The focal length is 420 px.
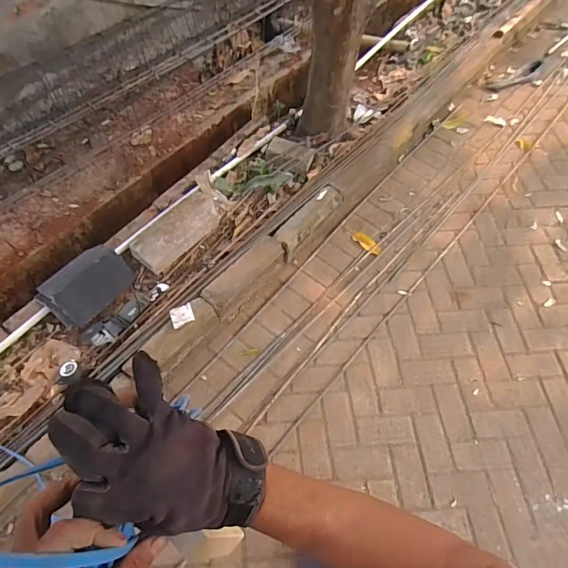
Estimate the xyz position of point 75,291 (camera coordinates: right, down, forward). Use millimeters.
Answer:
(-787, 34, 1523)

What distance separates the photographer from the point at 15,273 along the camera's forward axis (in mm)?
1886

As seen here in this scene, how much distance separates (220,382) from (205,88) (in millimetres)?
1759

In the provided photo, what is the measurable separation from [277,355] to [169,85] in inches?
65.87

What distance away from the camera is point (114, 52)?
2269 mm

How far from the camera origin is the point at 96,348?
58.47 inches

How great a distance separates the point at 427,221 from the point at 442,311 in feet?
1.519

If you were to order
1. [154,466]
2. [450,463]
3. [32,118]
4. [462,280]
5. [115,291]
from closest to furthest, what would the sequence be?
[154,466] → [450,463] → [115,291] → [462,280] → [32,118]

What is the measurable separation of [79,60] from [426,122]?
1.770 meters

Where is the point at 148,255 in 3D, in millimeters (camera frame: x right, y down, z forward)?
(-544, -107, 1644)

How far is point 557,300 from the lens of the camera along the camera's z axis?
179.7cm

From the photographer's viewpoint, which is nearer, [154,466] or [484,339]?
[154,466]

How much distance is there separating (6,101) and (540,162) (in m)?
2.600

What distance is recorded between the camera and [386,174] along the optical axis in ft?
6.819

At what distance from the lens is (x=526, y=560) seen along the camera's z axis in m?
1.246

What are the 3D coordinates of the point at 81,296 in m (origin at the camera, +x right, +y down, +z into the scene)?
(-0.767, 0.054, 1.531)

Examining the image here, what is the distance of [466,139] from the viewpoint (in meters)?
2.236

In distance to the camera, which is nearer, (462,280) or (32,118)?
(462,280)

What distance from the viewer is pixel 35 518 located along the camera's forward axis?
298 mm

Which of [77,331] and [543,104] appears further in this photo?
[543,104]

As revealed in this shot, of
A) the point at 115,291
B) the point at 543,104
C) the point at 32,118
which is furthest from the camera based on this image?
the point at 543,104

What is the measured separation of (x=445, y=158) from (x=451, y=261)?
0.613 meters

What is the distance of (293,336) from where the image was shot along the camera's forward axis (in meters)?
1.638
